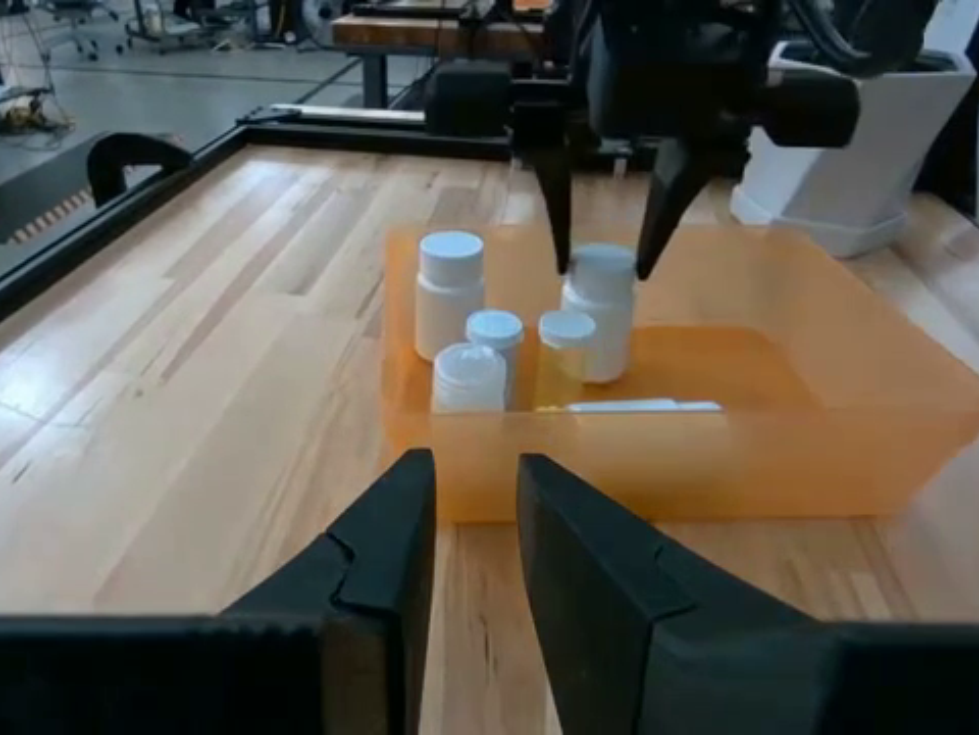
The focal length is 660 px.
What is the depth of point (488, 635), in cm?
24.9
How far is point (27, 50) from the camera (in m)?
4.470
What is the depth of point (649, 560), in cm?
7.1
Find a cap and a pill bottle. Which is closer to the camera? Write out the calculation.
Cap: at (492, 325), depth ≈ 31.5 cm
Pill bottle: at (451, 286), depth ≈ 36.6 cm
Comparison: 31.5 < 36.6
Closer to the camera: cap
